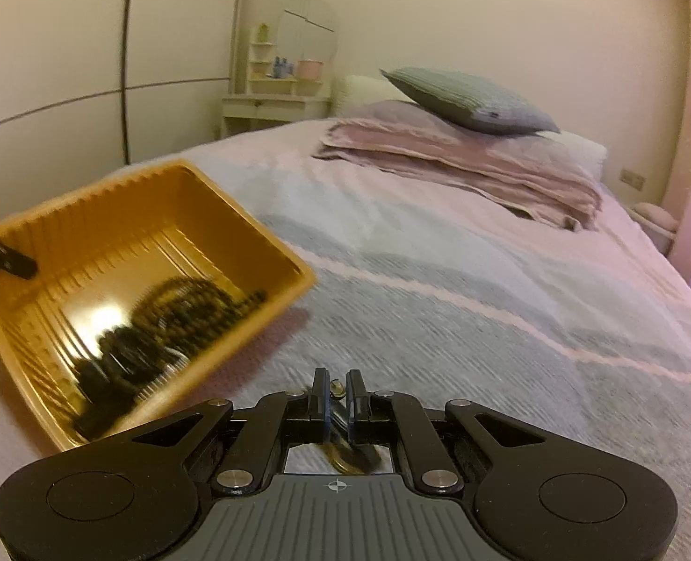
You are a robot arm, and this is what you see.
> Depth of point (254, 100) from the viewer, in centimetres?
about 180.0 cm
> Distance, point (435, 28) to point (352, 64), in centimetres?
about 55.5 cm
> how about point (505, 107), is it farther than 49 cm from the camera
yes
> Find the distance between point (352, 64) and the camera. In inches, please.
about 71.5 in
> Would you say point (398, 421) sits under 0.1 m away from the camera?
yes
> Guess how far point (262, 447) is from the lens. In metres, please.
about 0.064 m
